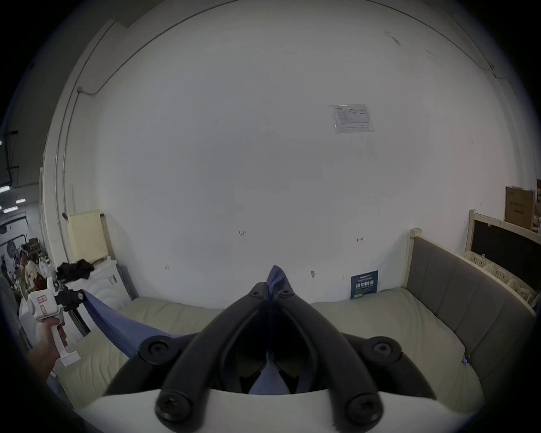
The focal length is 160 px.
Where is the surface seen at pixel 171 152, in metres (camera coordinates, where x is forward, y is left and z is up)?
(0.816, 0.610, 0.393)

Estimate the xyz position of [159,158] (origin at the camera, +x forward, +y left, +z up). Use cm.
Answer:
(83.3, 72.3, 38.2)

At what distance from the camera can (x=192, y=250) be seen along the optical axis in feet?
2.94

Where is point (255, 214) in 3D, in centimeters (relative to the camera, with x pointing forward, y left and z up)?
(81.1, 7.4, 0.9)

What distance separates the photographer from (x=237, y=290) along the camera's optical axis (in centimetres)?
89.1

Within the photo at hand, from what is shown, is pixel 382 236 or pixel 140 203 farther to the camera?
pixel 140 203

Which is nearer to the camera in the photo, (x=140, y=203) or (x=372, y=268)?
(x=372, y=268)

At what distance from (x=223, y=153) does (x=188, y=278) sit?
2.705ft

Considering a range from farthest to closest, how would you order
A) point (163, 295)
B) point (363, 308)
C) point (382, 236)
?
1. point (163, 295)
2. point (382, 236)
3. point (363, 308)

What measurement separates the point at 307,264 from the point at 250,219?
0.39 meters

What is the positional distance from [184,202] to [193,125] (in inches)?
18.20

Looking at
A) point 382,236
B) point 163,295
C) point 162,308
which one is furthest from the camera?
point 163,295

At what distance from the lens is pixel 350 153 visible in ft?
2.30

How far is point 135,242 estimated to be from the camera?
98.6 cm

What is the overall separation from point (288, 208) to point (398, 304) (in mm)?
783

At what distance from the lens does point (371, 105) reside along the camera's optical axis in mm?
627

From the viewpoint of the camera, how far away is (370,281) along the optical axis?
0.79 metres

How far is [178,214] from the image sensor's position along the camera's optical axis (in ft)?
2.87

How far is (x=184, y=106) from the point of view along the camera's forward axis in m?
0.76

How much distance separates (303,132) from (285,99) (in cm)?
21.2

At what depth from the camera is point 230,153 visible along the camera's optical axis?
0.78 metres

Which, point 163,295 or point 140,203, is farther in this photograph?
point 163,295

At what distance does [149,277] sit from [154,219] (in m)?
0.55
